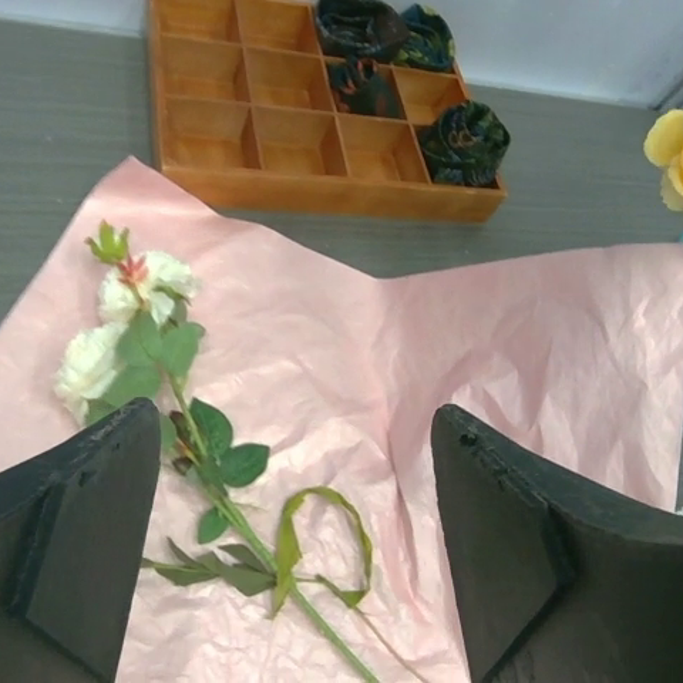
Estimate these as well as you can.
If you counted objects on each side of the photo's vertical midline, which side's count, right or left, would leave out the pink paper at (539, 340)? left
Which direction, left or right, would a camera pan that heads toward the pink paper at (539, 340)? right
